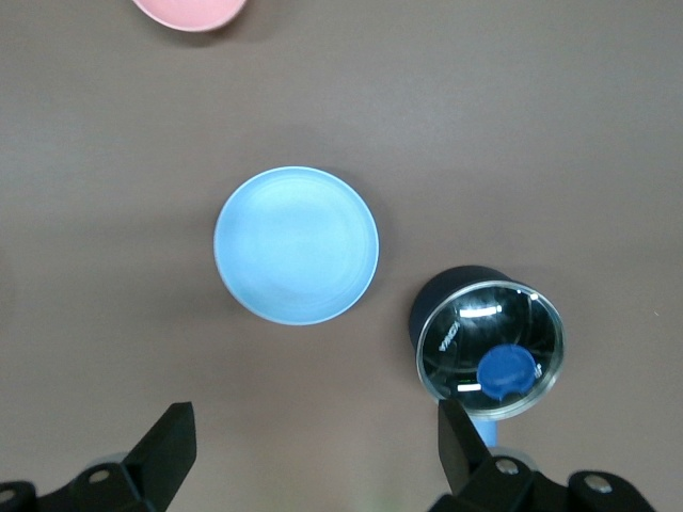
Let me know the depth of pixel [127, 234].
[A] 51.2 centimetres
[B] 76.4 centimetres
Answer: [A]
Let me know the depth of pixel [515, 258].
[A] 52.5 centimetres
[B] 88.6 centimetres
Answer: [A]
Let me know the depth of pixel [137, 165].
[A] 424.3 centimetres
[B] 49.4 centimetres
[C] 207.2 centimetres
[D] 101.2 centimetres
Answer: [B]
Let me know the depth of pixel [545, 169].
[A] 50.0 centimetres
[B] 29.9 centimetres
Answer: [A]
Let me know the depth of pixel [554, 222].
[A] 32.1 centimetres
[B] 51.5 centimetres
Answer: [B]
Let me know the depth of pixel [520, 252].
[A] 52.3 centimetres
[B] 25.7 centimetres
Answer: [A]
